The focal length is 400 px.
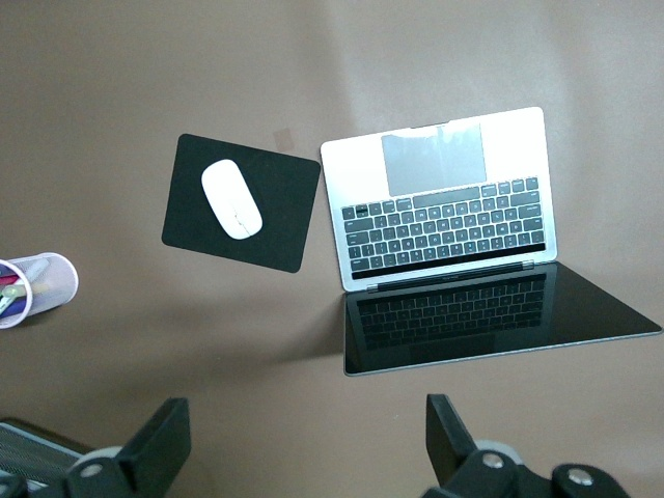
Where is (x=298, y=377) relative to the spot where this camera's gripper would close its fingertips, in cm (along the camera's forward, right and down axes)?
(43.2, -4.5, 12.1)

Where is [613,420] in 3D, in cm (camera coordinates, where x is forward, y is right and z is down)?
(58.3, 40.7, 24.5)

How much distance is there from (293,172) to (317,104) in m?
0.099

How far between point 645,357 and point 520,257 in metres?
0.235

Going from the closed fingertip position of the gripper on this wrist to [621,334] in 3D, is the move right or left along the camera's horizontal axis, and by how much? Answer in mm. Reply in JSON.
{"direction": "right", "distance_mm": 277}

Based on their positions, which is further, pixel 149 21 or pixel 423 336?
pixel 149 21

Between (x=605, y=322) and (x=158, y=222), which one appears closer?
(x=605, y=322)

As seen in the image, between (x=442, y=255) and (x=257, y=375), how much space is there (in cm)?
32.2

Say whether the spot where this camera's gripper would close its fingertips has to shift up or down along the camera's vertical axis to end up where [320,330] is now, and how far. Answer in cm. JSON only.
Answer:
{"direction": "down", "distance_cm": 5.0}

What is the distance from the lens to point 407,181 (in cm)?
55.2

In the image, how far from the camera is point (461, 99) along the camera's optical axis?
541 millimetres

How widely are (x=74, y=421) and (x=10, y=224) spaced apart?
314 millimetres

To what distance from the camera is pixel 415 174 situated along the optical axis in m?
0.551

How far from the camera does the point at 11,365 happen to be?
0.613 m

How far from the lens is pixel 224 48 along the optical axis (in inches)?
21.54

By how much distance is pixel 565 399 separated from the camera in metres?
0.582

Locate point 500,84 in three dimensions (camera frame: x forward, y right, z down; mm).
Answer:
(537, 222, -227)

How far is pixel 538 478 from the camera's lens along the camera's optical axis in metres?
0.105

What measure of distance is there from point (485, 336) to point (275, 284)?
11.78 inches

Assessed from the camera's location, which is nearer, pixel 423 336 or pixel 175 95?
pixel 423 336

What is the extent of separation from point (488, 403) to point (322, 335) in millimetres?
264

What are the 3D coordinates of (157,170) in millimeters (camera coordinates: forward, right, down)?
(570, -254, -118)

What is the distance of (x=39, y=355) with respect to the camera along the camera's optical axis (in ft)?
2.000

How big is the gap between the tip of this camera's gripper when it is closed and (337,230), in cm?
41.1

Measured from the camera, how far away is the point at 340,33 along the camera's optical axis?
53.8 centimetres
